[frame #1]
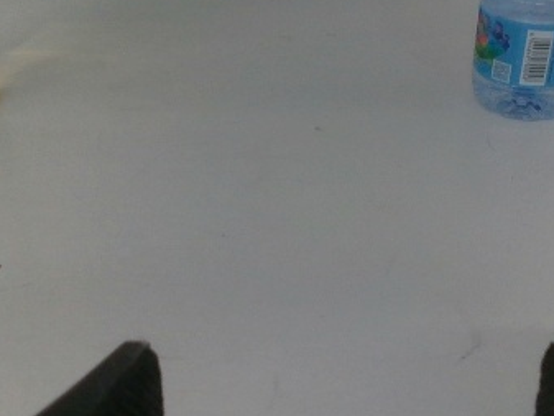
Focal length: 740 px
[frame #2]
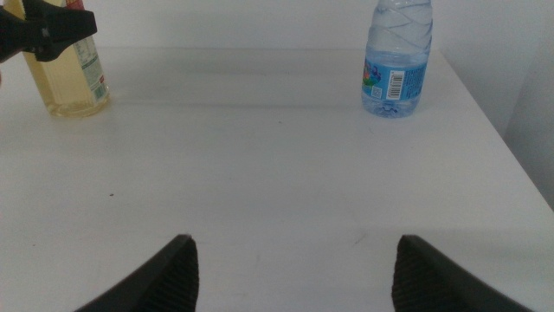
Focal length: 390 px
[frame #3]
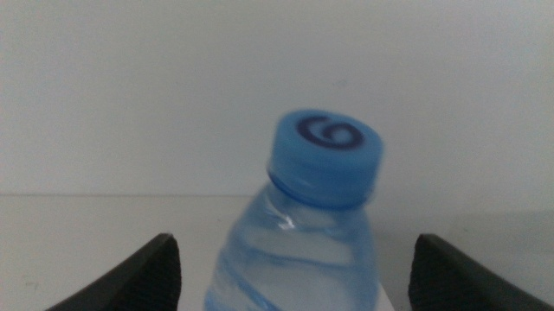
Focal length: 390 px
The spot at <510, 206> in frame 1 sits 37 cm from the camera.
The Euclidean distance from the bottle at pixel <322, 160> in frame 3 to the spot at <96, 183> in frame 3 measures 19 cm.
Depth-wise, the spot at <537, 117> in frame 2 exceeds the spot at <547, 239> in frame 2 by 30 cm.
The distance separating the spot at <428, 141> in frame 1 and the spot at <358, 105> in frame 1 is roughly 6 cm.
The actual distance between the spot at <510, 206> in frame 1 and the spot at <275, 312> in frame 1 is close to 14 cm.
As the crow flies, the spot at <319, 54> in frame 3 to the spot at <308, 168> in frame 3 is 10 cm.
